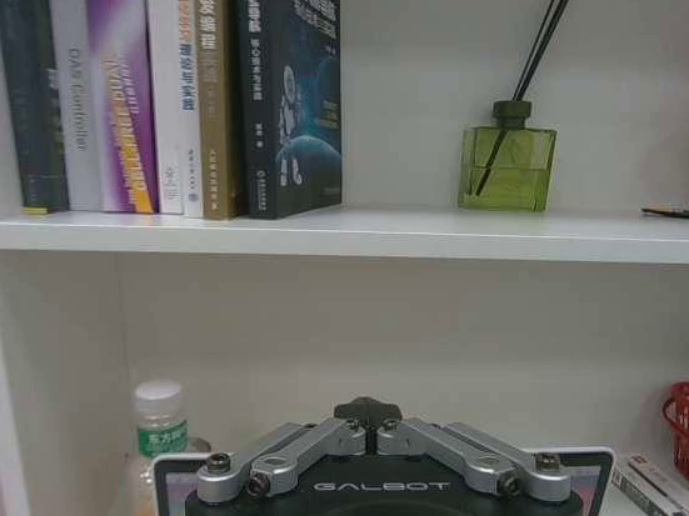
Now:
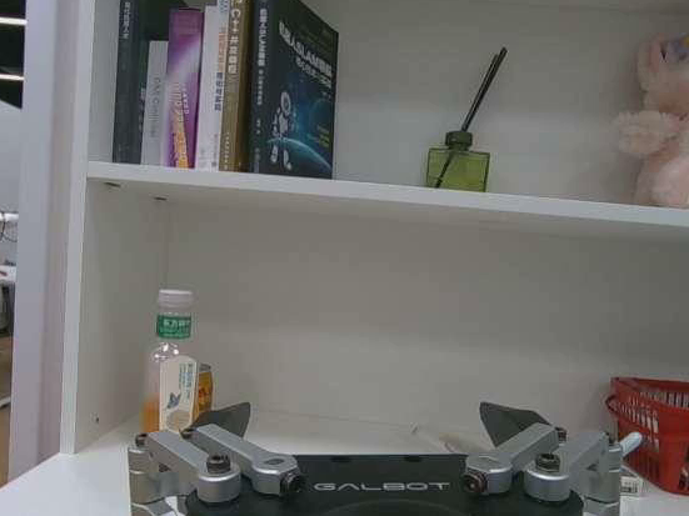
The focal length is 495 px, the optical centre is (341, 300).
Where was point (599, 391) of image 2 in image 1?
[654, 400]
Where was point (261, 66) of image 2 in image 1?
[255, 33]
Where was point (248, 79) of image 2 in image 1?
[235, 58]
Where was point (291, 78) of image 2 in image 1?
[292, 38]
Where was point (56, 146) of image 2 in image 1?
out of view
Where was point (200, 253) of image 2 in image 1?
[167, 277]
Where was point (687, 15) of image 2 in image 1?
out of view
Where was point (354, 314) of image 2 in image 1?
[377, 338]
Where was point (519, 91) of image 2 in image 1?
[591, 33]
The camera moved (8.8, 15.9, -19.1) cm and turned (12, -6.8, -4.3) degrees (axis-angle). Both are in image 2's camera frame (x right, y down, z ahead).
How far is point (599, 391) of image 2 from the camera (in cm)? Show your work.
In image 1: (654, 400)
Lens distortion: small
Corrected for the turn = (654, 400) rotated by (-12, 6.8, 4.3) degrees = (759, 560)
Disparity in y = 560 − 391 = 169 px
Pixels from centre = 560 − 300 = 260 px
Depth = (focal length × move down − pixels from centre × move ahead) ÷ disparity = (495 × 15.9 − 260 × (-19.1)) ÷ 169 = (7870.5 − (-4966)) ÷ 169 = 12836.5 ÷ 169 = 76.0 cm
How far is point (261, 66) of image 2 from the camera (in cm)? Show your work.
In image 1: (255, 33)
Lens distortion: small
Corrected for the turn = (255, 33) rotated by (-12, 6.8, 4.3) degrees = (334, 154)
Disparity in y = 154 − 66 = 88 px
Pixels from centre = 154 − 300 = -146 px
Depth = (focal length × move down − pixels from centre × move ahead) ÷ disparity = (495 × 15.9 − (-146) × (-19.1)) ÷ 88 = (7870.5 − 2788.6) ÷ 88 = 5081.9 ÷ 88 = 57.7 cm
